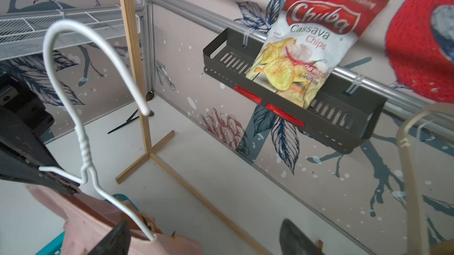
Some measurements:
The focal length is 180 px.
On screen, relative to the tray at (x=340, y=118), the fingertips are lower.
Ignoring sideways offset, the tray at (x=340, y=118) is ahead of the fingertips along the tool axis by 31.5 cm.
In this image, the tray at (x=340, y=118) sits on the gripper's right.
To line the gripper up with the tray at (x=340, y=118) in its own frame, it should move 30.8 cm right and 8.4 cm down.
